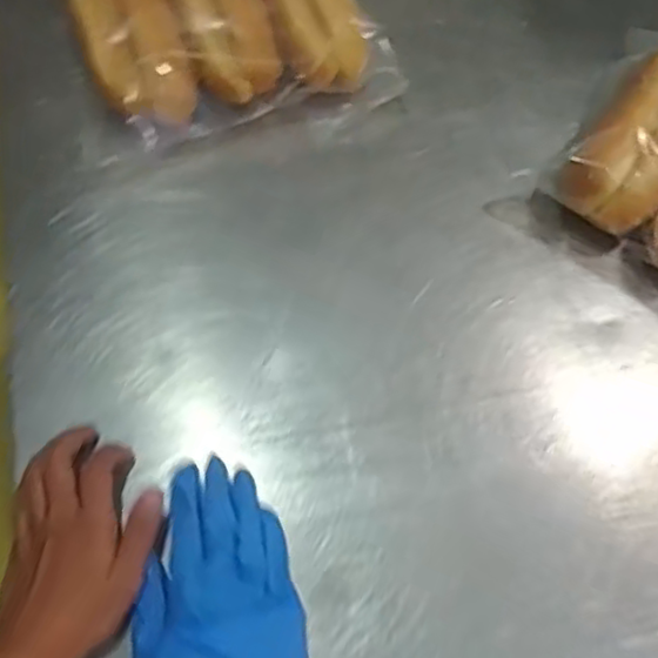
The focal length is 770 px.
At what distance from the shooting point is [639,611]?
0.49 meters

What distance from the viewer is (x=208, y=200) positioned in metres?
0.60

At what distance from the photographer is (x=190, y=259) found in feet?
1.93

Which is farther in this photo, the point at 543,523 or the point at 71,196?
the point at 71,196

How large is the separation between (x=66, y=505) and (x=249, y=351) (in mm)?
163

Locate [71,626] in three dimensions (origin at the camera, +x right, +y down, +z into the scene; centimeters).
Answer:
(-14.3, 16.4, 43.0)

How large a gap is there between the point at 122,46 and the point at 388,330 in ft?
0.98

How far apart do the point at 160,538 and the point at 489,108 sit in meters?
0.43

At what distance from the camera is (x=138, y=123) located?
23.26 inches

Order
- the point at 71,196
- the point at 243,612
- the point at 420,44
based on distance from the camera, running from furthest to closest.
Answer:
the point at 420,44, the point at 71,196, the point at 243,612

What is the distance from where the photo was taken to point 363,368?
0.56m

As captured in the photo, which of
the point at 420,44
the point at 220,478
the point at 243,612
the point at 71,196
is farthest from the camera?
the point at 420,44

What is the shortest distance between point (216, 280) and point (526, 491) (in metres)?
0.27

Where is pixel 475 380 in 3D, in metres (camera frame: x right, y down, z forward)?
(0.103, 0.036, 0.552)

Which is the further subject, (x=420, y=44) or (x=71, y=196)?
(x=420, y=44)

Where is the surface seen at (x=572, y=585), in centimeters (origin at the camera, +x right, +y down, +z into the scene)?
(15.1, 15.9, 49.5)

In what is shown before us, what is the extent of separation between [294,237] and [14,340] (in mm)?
220

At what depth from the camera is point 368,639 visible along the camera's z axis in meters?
0.48

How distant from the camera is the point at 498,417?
54.1cm

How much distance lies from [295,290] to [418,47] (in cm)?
25.3

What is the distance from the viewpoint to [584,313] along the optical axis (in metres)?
0.58

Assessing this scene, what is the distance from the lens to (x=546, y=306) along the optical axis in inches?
22.79

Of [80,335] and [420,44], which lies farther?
[420,44]
